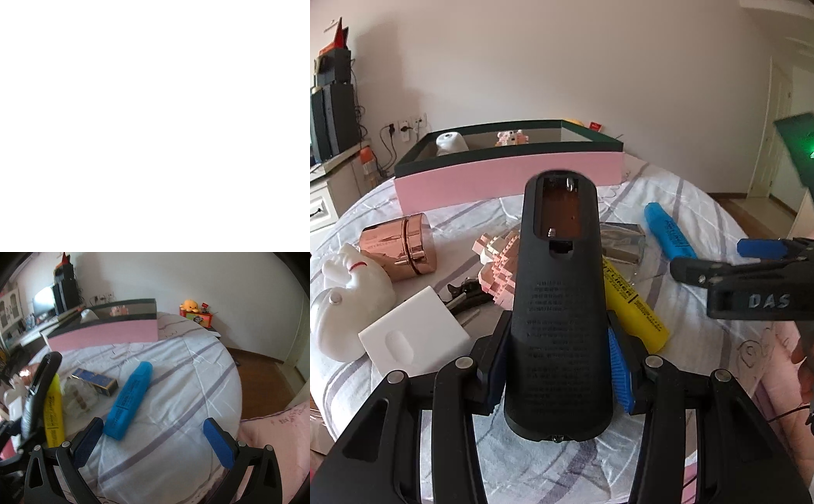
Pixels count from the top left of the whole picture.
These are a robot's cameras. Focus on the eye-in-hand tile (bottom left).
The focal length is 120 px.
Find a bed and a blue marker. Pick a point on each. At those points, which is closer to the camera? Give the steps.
Bed: pixel (184, 387), depth ~ 13.6 cm
Blue marker: pixel (129, 399), depth ~ 11.4 cm
Depths: 11.4 < 13.6
Closer: blue marker
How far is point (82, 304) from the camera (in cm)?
93.8
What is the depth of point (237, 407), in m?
0.117
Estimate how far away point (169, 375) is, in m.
0.151
